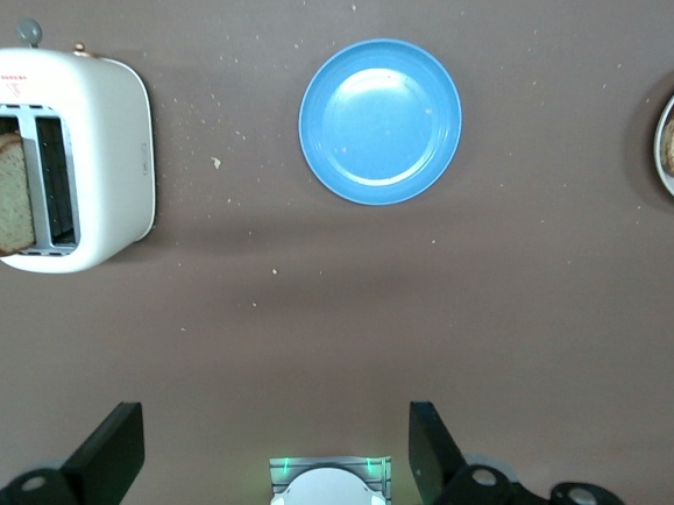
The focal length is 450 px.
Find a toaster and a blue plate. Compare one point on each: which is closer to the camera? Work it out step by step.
Toaster: at (76, 105), depth ≈ 42.2 cm
Blue plate: at (381, 102), depth ≈ 55.9 cm
Depths: 42.2 < 55.9
Closer to the camera: toaster
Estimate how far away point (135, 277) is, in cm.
63.9
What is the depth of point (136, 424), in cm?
14.5
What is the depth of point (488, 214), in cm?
60.3
